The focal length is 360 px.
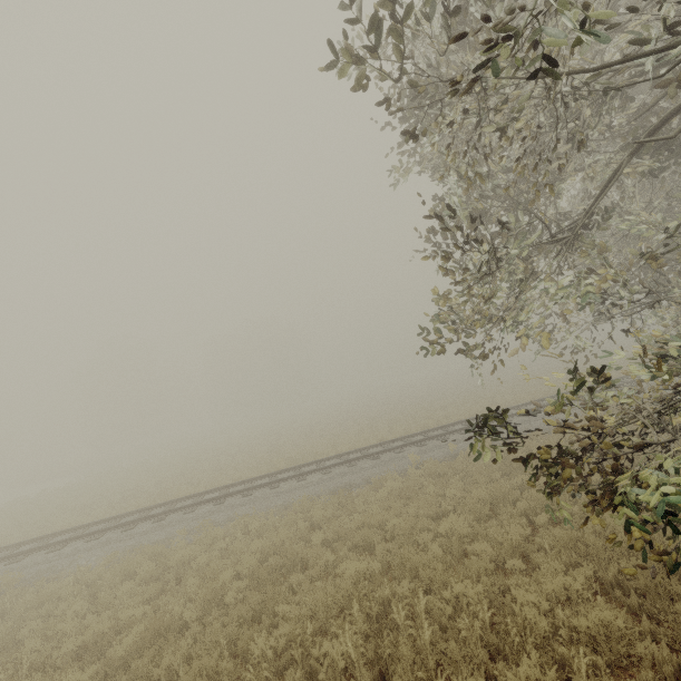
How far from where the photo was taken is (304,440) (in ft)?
84.4

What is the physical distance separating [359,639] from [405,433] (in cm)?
1561

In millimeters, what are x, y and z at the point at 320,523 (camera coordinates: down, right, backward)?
(5555, -616, -10823)

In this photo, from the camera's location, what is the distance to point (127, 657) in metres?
6.50

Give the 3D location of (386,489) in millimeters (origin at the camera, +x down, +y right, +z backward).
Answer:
(4845, 1466, -11562)

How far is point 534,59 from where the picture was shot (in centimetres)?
246

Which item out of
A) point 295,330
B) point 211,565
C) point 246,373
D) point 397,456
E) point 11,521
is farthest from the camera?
point 295,330

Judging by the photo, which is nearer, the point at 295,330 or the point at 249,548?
the point at 249,548

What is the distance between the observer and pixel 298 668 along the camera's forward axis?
5.44 meters

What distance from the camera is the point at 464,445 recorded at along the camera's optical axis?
14836mm

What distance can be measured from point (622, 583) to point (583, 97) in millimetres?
7261

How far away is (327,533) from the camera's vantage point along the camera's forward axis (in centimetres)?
982

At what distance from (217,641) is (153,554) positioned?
5.75 meters

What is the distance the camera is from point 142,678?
581 cm

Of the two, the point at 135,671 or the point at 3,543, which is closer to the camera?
the point at 135,671

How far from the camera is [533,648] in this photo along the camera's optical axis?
439 cm

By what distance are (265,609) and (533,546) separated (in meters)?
5.51

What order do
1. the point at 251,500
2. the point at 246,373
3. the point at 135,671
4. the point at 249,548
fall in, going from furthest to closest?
the point at 246,373 → the point at 251,500 → the point at 249,548 → the point at 135,671

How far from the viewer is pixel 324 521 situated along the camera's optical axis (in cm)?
1087

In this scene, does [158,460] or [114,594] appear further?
[158,460]

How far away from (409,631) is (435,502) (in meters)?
5.70
